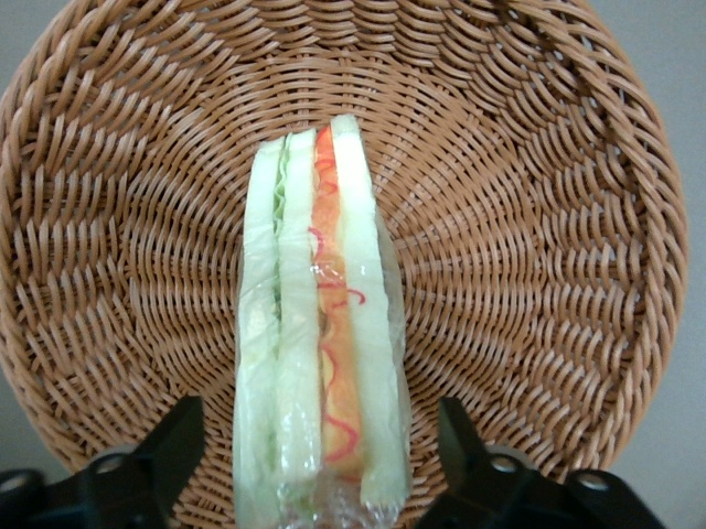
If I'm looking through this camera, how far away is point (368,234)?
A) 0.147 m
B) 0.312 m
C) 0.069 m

A) 0.147 m

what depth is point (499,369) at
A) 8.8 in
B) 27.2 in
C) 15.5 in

A) 8.8 in

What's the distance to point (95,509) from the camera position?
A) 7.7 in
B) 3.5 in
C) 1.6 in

B) 3.5 in

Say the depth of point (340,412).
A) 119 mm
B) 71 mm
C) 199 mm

A) 119 mm

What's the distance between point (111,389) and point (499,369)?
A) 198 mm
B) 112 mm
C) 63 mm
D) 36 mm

A) 198 mm

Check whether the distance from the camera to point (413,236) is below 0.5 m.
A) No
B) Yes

B) Yes

